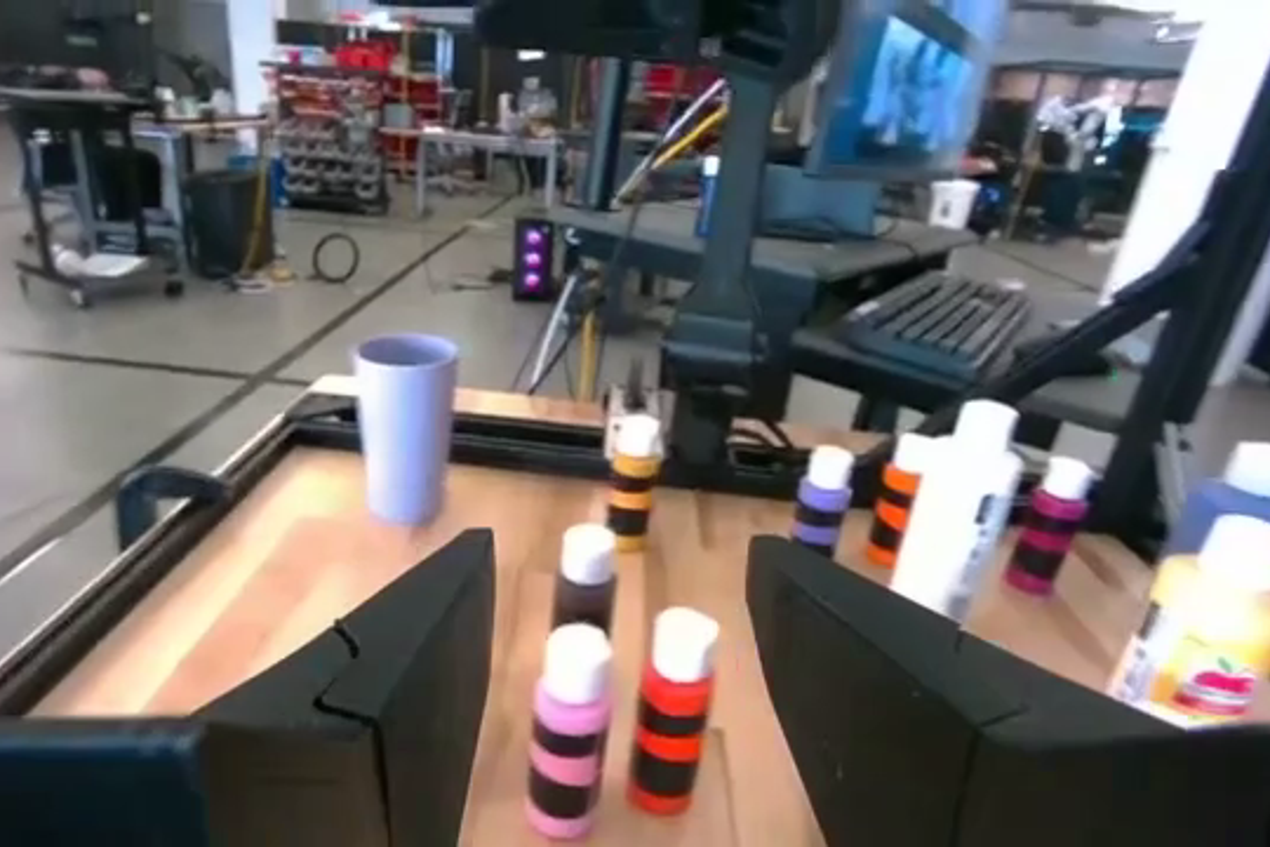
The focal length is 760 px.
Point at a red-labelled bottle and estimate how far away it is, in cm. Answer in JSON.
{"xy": [671, 711], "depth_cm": 33.8}
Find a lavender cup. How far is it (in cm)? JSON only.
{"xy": [405, 427], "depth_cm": 55.0}
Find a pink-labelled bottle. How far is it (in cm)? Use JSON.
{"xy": [570, 732], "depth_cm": 31.9}
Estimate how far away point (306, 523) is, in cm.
57.1
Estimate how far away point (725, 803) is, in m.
0.370
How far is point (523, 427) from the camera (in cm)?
72.3
